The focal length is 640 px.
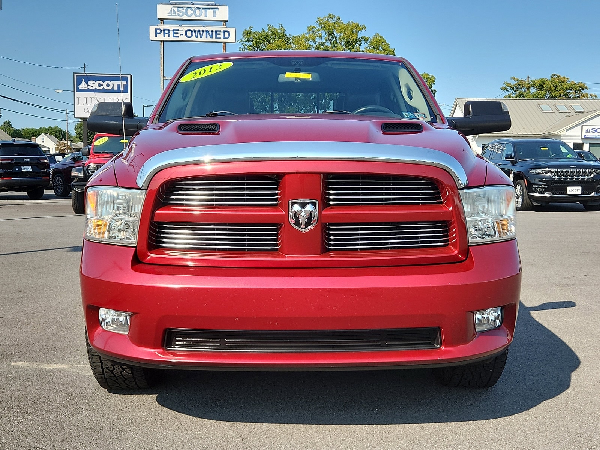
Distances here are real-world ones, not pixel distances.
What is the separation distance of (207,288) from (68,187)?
867 inches

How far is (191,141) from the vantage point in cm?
282

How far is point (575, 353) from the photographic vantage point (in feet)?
12.9

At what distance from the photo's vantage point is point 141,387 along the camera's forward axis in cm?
320

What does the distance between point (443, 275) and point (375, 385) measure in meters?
0.97

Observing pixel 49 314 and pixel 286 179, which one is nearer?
pixel 286 179

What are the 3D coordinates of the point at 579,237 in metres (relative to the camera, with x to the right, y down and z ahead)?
(4.44, 0.19, 10.09)

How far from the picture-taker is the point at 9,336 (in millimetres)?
4309

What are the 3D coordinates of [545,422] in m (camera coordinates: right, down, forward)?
(1.10, 0.89, 2.86)

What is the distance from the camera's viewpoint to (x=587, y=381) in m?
3.42

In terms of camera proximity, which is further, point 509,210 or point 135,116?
point 135,116

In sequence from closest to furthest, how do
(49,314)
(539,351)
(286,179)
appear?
1. (286,179)
2. (539,351)
3. (49,314)

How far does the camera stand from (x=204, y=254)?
2684 mm

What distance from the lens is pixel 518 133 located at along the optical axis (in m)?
49.2

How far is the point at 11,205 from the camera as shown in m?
18.7

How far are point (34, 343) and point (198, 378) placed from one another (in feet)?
4.48

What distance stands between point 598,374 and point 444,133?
1.63m

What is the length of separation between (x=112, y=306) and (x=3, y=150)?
19943 mm

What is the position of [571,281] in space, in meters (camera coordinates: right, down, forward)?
(2.68, 0.56, 6.29)

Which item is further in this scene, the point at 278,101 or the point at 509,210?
the point at 278,101

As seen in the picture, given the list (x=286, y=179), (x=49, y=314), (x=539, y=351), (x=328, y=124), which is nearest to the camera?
(x=286, y=179)

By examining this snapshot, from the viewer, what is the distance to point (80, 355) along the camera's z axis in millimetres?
3869

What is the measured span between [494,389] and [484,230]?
3.25 ft
